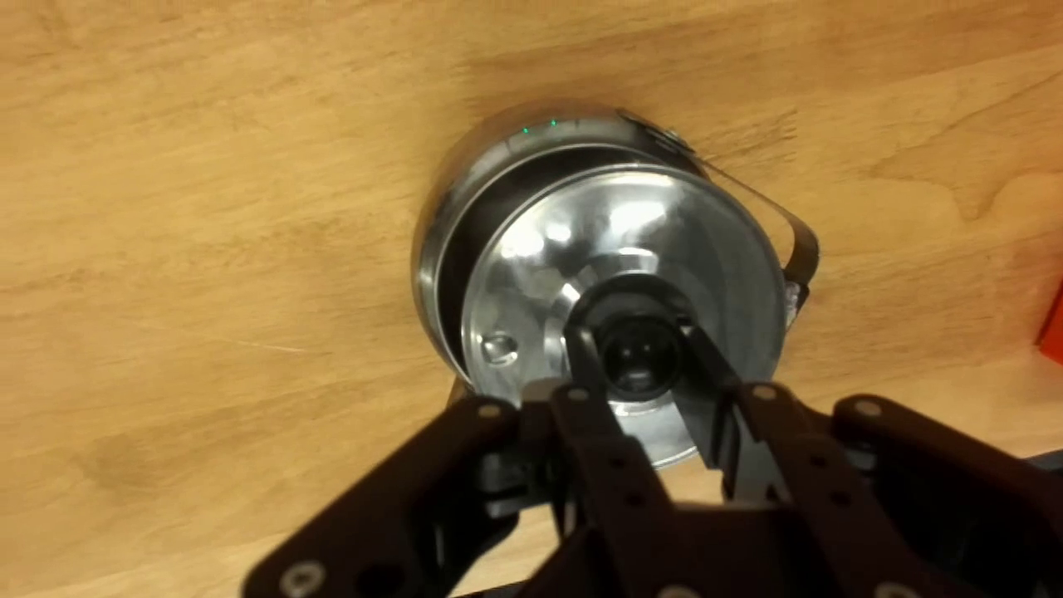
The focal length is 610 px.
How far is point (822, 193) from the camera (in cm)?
27.0
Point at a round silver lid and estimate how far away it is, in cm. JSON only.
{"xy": [633, 218], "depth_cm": 17.1}
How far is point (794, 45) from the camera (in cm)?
24.3
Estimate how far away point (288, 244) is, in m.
0.253
